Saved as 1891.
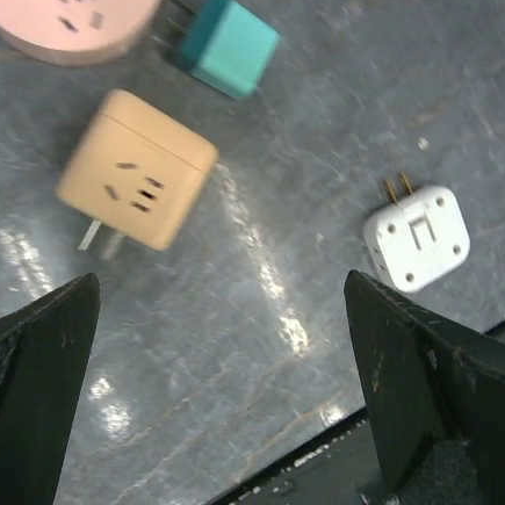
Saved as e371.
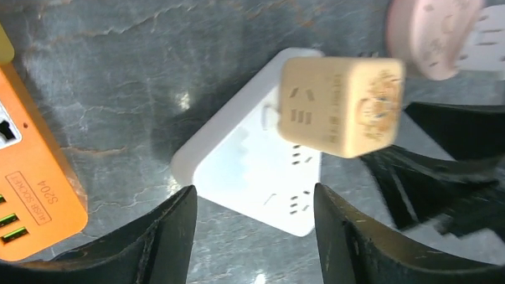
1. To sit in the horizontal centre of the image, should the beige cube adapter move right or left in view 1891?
right
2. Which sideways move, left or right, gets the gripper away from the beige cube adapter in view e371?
left
